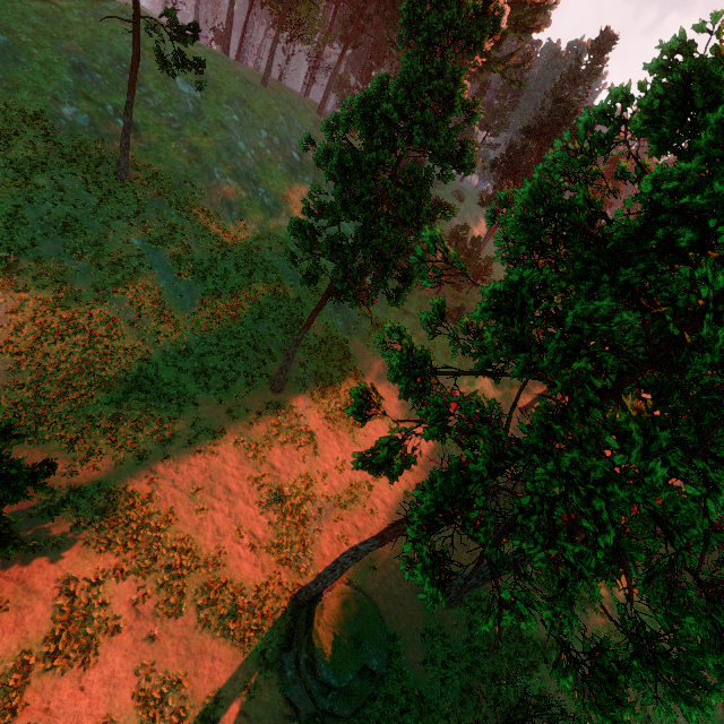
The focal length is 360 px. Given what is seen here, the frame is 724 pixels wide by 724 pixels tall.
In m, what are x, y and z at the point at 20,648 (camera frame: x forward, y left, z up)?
(13.40, 12.62, -10.61)

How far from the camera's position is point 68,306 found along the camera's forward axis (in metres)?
22.8

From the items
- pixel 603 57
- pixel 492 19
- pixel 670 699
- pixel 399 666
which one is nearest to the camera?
pixel 670 699

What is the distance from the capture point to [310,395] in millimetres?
28797

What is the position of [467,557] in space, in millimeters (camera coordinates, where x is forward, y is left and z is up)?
(26125, -7633, -14083)

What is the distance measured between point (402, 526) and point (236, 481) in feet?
38.9

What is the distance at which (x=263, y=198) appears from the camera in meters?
38.7

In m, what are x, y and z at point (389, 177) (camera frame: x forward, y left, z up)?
(16.14, -1.24, 8.25)

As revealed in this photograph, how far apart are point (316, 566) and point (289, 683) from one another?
5.37 m

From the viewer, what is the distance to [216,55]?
44.6 meters

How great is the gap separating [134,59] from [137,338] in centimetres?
1834

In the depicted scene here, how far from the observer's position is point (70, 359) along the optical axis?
69.7ft

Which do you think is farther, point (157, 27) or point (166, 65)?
point (157, 27)

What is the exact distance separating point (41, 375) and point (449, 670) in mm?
27941

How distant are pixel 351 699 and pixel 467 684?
7588mm

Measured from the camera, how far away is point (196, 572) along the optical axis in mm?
17984

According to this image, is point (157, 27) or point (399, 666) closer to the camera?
point (399, 666)

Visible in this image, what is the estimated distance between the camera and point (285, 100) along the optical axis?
50.6 m

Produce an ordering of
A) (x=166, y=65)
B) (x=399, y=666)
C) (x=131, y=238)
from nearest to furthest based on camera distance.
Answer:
(x=399, y=666) < (x=166, y=65) < (x=131, y=238)

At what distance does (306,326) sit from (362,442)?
416 inches

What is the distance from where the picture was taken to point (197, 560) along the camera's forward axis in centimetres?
1838

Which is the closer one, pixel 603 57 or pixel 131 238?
pixel 131 238

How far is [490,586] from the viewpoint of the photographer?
25.3 m
